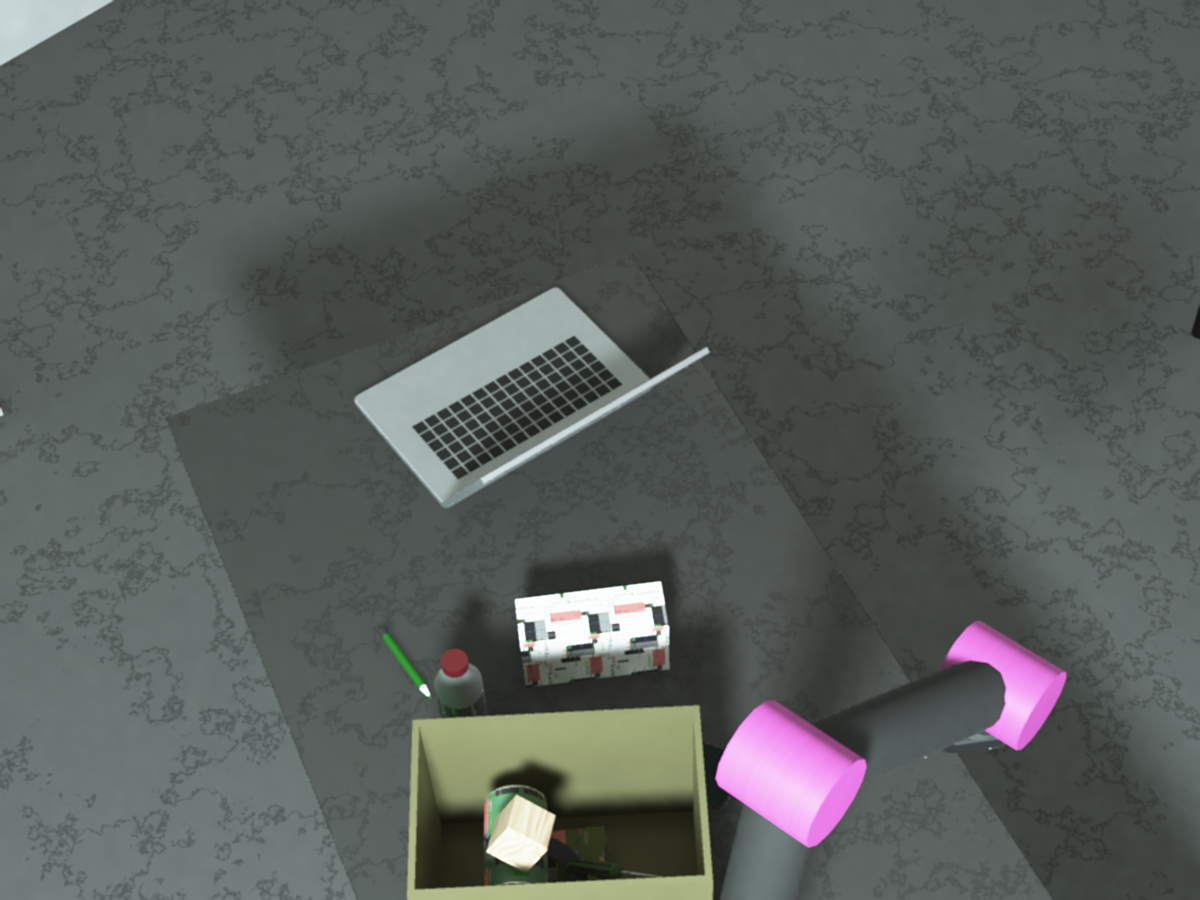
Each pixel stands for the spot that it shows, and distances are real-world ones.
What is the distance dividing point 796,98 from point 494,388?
1.72 meters

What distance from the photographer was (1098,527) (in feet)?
10.85

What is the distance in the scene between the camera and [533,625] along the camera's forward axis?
7.271 ft

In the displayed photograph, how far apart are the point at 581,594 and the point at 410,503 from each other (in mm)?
324

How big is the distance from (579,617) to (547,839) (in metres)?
0.36

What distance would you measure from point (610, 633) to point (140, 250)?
196.9 cm

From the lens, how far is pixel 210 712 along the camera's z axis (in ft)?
10.32

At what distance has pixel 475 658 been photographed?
2.30m

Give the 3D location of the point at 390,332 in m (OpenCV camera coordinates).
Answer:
(-0.402, -0.225, 3.661)

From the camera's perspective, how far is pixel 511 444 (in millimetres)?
2492

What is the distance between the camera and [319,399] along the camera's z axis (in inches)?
101.21

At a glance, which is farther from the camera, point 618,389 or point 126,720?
point 126,720

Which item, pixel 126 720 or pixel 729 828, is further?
pixel 126 720

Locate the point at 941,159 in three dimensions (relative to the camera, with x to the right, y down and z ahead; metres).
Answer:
(0.698, -0.593, 3.900)

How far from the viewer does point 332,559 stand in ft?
7.88

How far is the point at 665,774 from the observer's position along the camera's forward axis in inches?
82.32

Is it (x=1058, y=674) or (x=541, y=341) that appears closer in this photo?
(x=1058, y=674)
